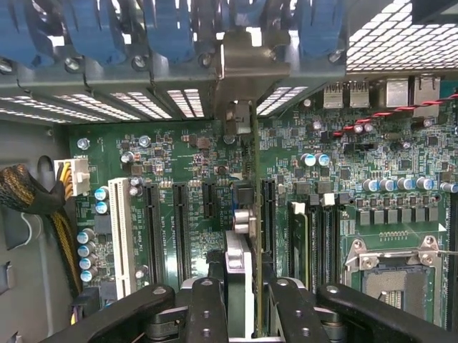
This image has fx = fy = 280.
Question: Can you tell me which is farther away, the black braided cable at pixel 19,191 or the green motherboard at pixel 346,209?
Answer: The green motherboard.

